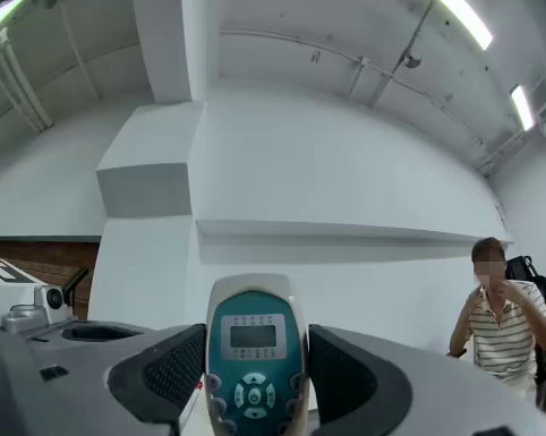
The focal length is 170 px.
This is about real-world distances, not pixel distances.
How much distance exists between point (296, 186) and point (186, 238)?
56.0 centimetres

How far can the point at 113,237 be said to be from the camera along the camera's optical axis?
52.9 centimetres

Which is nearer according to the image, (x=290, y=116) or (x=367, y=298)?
(x=367, y=298)

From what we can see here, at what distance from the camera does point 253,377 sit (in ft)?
0.203

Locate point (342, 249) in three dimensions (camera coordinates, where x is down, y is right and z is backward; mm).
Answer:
(170, 393, -922)

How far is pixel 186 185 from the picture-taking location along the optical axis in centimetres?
60.1

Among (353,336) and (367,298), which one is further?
(367,298)

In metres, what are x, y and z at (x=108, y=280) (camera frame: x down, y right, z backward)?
(0.215, -0.617, -0.445)

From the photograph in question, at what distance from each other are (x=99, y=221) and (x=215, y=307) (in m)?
0.937

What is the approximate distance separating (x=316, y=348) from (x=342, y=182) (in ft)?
3.216

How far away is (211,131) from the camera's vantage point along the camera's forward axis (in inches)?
37.83

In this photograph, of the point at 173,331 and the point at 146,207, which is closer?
the point at 173,331

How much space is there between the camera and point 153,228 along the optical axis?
1.910 feet

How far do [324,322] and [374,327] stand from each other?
1.013ft

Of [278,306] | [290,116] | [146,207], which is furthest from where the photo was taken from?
[290,116]

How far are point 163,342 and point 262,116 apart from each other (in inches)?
52.72

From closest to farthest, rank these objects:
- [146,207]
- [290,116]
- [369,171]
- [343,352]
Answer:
[343,352] → [146,207] → [369,171] → [290,116]

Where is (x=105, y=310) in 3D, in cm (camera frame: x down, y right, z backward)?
(31.7, -60.1, -39.0)

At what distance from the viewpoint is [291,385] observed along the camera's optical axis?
0.199ft

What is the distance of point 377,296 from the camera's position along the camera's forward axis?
82.4cm

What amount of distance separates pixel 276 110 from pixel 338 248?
108.0 centimetres

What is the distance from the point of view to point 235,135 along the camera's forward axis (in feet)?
3.197

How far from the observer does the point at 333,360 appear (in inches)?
2.26
